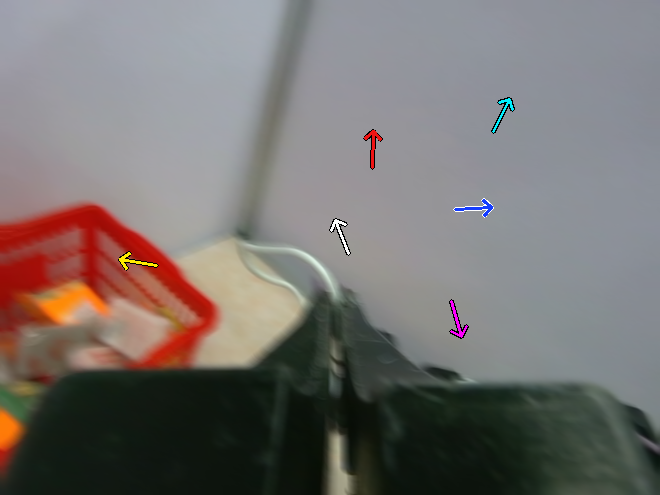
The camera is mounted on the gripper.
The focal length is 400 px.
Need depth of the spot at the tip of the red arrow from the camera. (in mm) 817 millimeters
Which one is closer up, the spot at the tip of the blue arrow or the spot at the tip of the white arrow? the spot at the tip of the blue arrow
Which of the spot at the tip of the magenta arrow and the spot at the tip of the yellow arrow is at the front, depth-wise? the spot at the tip of the yellow arrow
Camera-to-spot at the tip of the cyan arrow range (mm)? 652 millimeters
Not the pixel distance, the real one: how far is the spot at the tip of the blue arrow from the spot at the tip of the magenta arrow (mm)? 291 millimeters
